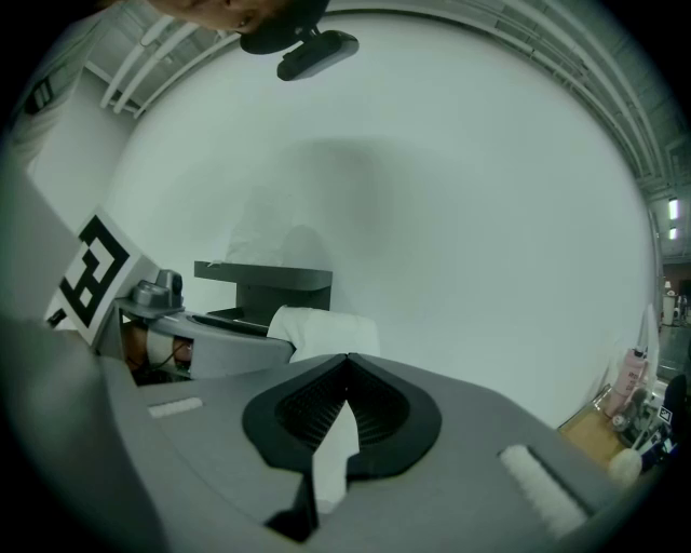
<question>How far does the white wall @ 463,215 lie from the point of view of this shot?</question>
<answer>206 mm</answer>
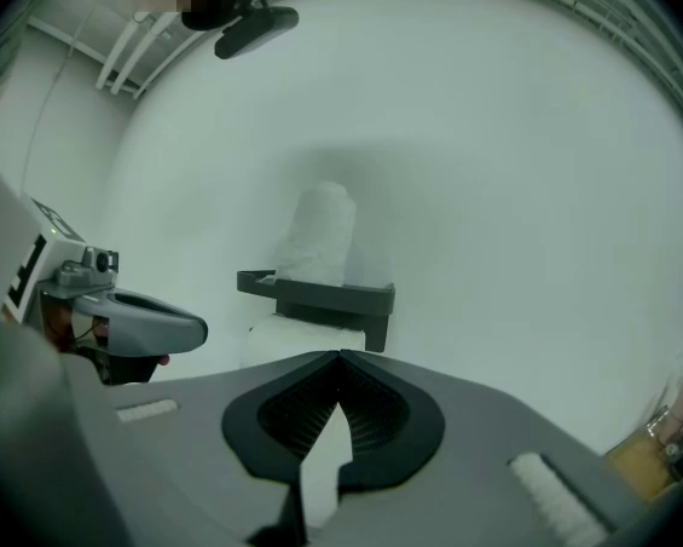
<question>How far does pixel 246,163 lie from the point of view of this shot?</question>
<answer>278 mm</answer>
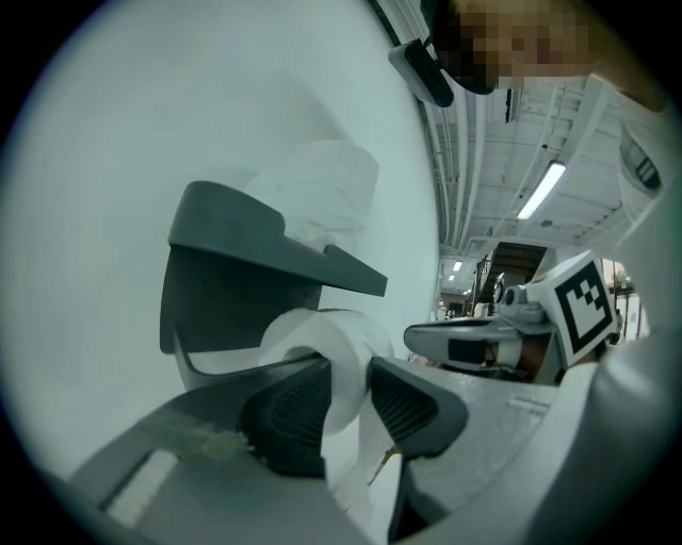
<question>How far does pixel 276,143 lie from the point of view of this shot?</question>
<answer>127 mm</answer>
